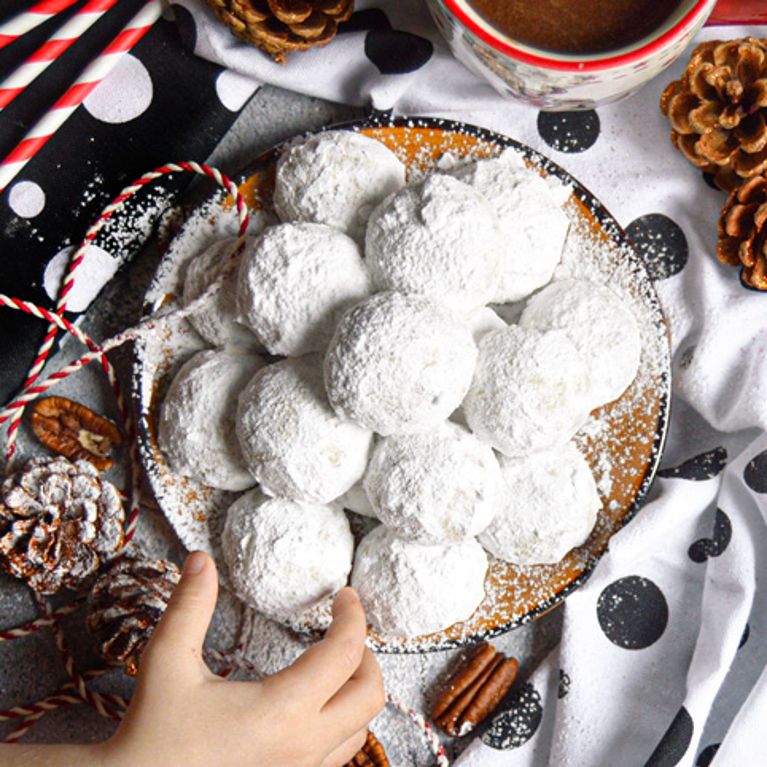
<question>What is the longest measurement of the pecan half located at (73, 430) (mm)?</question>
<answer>31 millimeters</answer>
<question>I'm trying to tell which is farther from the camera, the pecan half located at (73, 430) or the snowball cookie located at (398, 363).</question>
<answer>the pecan half</answer>
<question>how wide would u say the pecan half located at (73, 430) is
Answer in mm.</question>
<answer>18 millimeters</answer>
